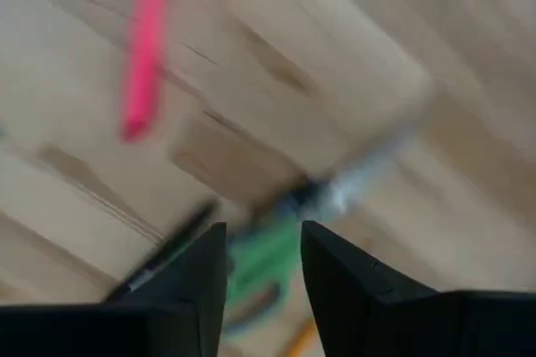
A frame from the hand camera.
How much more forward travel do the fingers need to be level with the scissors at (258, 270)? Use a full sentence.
Moving straight along its axis, the tool tip reaches the level of the scissors at (258, 270) after 7.7 centimeters.
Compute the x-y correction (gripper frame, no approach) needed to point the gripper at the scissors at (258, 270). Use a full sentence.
To line the gripper up with the scissors at (258, 270) in its own frame, it should move 0.7 centimeters to the right and 7.0 centimeters down.
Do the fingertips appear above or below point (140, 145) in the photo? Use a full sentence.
The fingertips appear below point (140, 145) in the photo.
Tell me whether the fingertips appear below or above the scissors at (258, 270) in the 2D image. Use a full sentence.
In the 2D image, the fingertips are above the scissors at (258, 270).
